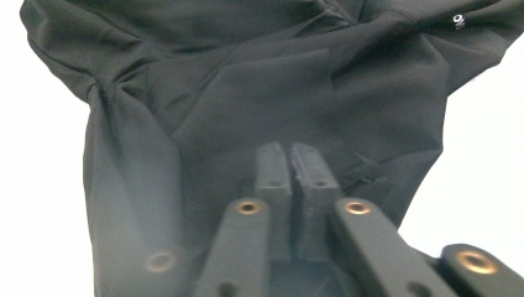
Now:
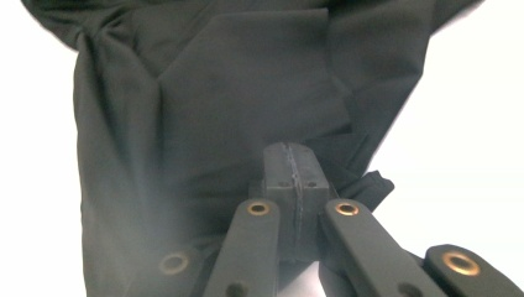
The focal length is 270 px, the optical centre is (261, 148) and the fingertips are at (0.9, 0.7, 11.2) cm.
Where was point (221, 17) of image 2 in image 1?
[230, 67]
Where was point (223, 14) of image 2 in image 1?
[234, 64]
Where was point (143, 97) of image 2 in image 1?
[158, 154]
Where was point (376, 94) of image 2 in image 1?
[397, 166]
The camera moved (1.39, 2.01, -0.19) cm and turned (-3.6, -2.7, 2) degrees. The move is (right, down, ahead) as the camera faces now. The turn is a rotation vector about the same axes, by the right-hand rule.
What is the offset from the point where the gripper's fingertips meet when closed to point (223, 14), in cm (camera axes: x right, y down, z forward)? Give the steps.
In image 1: (234, 64)
Lens distortion: small
Corrected for the turn = (234, 64) rotated by (3.6, 2.7, -2) degrees = (243, 46)
Parallax in y = 46 − 14 = 32 px
Pixels from centre = 46 − 148 = -102 px
Depth = (focal length × move down − pixels from centre × move ahead) / parallax = (270 × 2.01 − (-102) × (-0.19)) / 32 = (542.7 − 19.38) / 32 = 523.32 / 32 = 16.4 cm
Right of the camera = (x − centre x) × depth / focal length = (223 − 261) × 16.4 / 270 = -2.3 cm
Down from the camera = (y − centre y) × depth / focal length = (14 − 148) × 16.4 / 270 = -8.1 cm
From the fingertips = (right, down, depth) − fingertips = (-2.3, -8.1, 16.4) − (0.9, 0.7, 11.2) = (-3.2, -8.8, 5.2) cm
Between the fingers? no
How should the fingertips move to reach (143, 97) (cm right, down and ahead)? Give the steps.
In image 1: (158, 154)
Lens distortion: small
Corrected for the turn = (158, 154) rotated by (3.6, 2.7, -2) degrees = (172, 140)
Parallax in y = 140 − 97 = 43 px
Pixels from centre = 140 − 148 = -8 px
Depth = (focal length × move down − pixels from centre × move ahead) / parallax = (270 × 2.01 − (-8) × (-0.19)) / 43 = (542.7 − 1.52) / 43 = 541.18 / 43 = 12.6 cm
Right of the camera = (x − centre x) × depth / focal length = (143 − 261) × 12.6 / 270 = -5.5 cm
Down from the camera = (y − centre y) × depth / focal length = (97 − 148) × 12.6 / 270 = -2.4 cm
From the fingertips = (right, down, depth) − fingertips = (-5.5, -2.4, 12.6) − (0.9, 0.7, 11.2) = (-6.4, -3.1, 1.4) cm
Between the fingers? no
